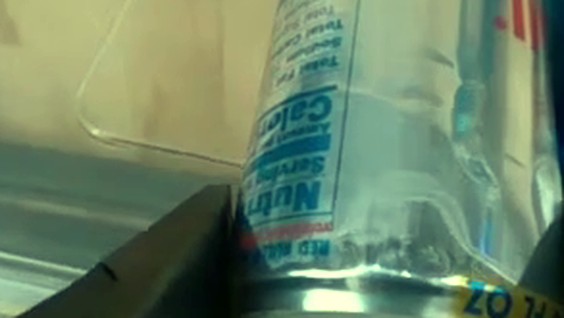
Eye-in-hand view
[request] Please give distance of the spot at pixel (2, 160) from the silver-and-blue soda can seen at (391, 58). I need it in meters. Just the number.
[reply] 0.295
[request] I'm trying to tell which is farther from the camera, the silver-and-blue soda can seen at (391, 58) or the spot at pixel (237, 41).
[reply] spot at pixel (237, 41)
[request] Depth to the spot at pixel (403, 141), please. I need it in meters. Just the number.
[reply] 0.081
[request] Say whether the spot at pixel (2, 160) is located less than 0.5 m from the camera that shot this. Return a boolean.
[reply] True
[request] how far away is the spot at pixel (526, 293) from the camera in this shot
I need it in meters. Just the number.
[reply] 0.077
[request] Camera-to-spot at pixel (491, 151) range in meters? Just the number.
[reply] 0.081
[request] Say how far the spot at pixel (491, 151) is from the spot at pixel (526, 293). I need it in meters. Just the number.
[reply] 0.018
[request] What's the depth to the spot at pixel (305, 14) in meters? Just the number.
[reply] 0.098
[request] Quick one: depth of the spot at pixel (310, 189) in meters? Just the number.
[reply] 0.081
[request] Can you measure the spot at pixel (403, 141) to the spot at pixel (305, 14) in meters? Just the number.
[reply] 0.029
